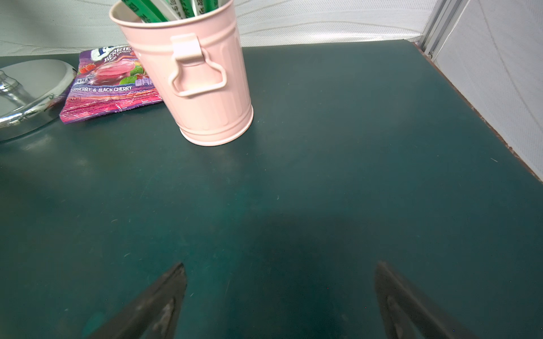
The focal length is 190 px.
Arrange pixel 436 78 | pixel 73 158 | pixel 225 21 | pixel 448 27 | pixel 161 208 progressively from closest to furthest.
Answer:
1. pixel 225 21
2. pixel 161 208
3. pixel 73 158
4. pixel 436 78
5. pixel 448 27

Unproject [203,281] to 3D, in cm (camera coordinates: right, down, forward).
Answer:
(-5.7, 8.4, 14.9)

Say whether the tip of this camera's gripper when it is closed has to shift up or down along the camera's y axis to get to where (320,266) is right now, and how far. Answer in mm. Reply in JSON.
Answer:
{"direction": "down", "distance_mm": 26}

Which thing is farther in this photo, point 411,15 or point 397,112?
point 411,15

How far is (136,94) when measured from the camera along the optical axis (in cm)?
25.9

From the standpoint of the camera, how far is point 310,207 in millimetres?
183

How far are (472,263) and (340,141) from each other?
0.151 metres

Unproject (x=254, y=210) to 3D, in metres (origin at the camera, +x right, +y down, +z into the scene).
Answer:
(-0.021, 0.039, 0.181)

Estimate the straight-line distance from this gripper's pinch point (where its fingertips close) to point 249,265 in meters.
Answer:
0.068

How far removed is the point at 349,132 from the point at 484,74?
216 millimetres

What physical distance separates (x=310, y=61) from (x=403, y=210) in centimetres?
26.3

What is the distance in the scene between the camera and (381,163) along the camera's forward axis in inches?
8.34

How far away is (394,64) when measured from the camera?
0.327 meters

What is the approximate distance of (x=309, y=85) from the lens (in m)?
0.293

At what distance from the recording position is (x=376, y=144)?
22.8 centimetres

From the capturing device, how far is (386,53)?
1.125 ft

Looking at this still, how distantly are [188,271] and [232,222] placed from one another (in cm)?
4.9

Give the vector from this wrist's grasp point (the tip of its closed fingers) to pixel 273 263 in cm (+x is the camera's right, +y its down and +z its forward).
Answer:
(-0.3, 2.4, 6.1)

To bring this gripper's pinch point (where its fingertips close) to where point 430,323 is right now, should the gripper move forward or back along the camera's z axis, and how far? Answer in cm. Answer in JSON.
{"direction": "back", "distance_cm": 3.6}

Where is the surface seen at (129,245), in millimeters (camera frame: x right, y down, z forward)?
(-127, 64, 164)

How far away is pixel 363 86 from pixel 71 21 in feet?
1.704

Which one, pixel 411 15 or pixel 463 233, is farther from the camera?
pixel 411 15

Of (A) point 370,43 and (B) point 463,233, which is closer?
(B) point 463,233

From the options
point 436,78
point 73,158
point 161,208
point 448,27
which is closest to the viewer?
point 161,208

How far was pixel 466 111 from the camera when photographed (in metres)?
0.263

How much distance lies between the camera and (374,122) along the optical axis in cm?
24.8

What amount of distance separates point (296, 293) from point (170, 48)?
20.5 cm
